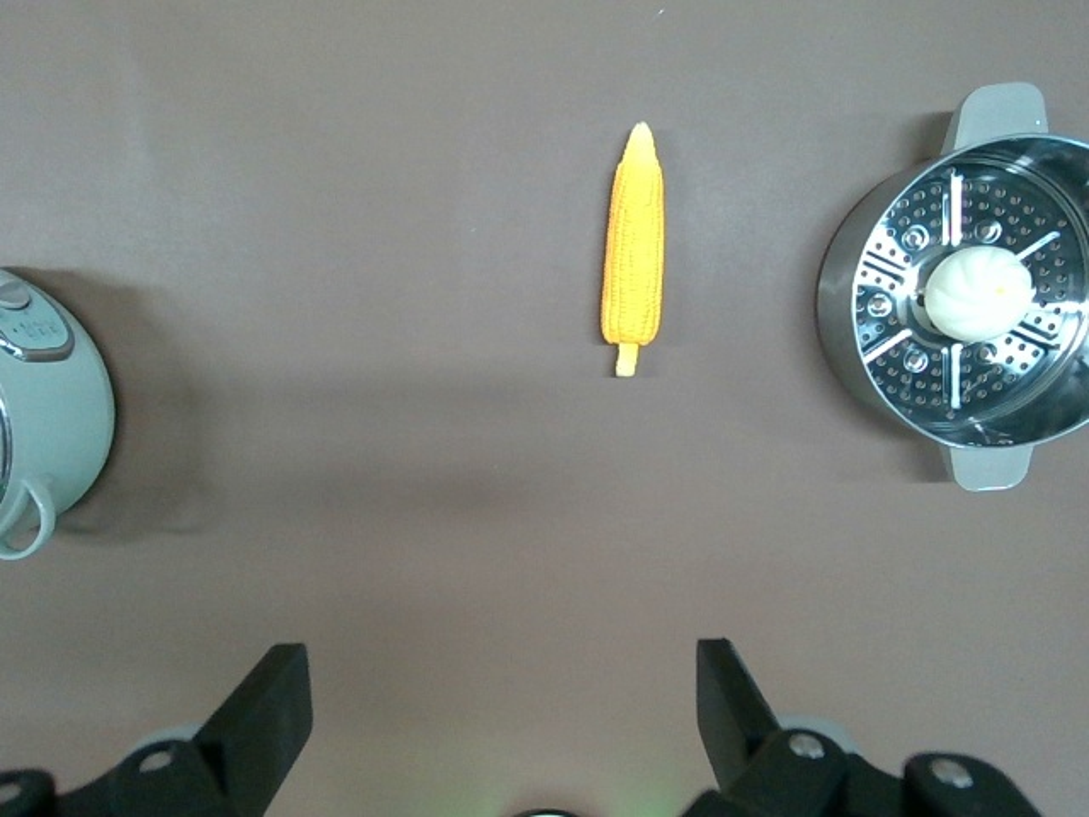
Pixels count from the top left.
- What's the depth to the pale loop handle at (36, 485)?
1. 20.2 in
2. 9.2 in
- 1
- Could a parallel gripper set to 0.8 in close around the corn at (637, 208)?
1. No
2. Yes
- 1
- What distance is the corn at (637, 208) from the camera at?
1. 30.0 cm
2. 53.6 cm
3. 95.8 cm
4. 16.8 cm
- 2
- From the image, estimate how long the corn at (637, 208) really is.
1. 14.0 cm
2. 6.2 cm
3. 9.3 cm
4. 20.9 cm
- 4
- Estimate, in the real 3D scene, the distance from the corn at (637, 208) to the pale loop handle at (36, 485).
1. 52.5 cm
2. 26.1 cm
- 1
